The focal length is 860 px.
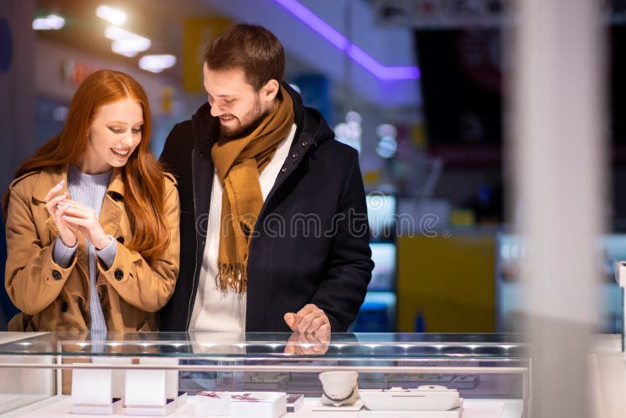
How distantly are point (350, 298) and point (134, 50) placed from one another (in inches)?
180

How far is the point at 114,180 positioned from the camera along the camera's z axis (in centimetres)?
252

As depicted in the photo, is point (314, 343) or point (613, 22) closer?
point (314, 343)

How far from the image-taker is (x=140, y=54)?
260 inches

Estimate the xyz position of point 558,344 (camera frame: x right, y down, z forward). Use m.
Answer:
(0.33, 0.18, 1.14)

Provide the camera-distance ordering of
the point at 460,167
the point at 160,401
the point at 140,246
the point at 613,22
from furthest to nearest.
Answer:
the point at 460,167, the point at 613,22, the point at 140,246, the point at 160,401

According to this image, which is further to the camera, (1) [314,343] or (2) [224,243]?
(2) [224,243]

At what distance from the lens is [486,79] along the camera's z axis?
30.1ft

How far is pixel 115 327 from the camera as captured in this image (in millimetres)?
2443

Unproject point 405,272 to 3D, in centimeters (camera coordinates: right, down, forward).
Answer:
(72, 49, 661)

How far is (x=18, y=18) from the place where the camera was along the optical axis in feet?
18.2

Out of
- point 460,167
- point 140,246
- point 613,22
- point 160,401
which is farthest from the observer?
point 460,167

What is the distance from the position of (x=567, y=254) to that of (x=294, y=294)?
4.99 ft

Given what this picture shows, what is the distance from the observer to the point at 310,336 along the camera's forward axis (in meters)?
2.02

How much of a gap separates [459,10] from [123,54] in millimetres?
2939

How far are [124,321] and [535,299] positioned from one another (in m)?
1.60

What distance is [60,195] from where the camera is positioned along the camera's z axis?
2239mm

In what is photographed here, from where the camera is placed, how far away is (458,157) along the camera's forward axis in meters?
9.85

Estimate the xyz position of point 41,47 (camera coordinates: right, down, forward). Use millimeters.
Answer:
(-1903, -1131, 6036)

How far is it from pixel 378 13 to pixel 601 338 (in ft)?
18.8

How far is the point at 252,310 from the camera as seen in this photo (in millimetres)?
2516

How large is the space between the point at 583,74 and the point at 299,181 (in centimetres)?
157

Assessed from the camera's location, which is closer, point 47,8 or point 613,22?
point 47,8
